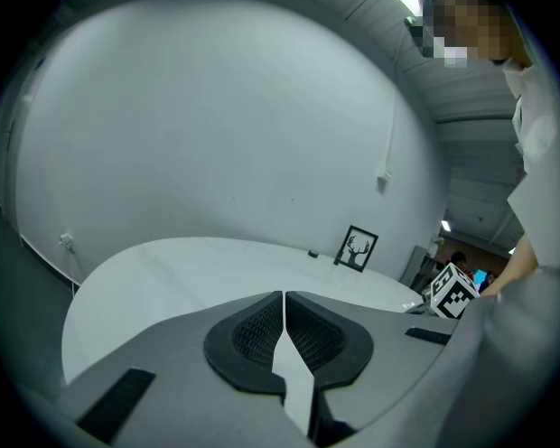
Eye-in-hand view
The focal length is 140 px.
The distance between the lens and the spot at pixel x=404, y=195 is 85 cm.
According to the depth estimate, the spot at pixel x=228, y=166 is 49 cm from the camera.
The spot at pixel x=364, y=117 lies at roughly 59 cm from the camera.
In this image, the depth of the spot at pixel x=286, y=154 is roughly 54 cm.
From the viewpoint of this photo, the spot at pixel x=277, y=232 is 61 cm away.
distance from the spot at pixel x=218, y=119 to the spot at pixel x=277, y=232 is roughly 53 cm
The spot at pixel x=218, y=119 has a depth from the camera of 43 cm.
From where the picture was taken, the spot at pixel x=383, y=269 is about 98 cm away.
